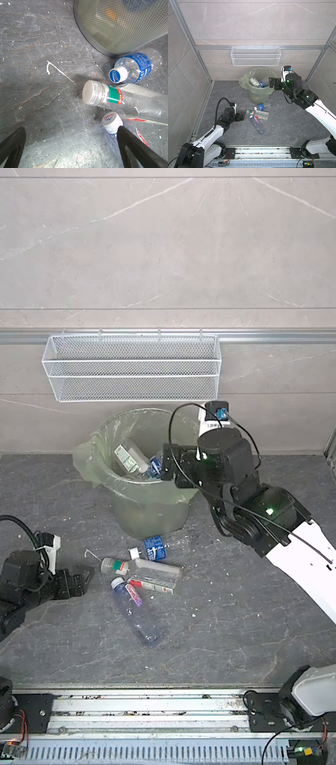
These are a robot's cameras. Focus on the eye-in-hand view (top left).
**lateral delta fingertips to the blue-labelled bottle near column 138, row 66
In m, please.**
0.134 metres to the right

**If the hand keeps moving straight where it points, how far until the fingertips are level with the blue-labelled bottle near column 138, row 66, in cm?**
~11.5 centimetres

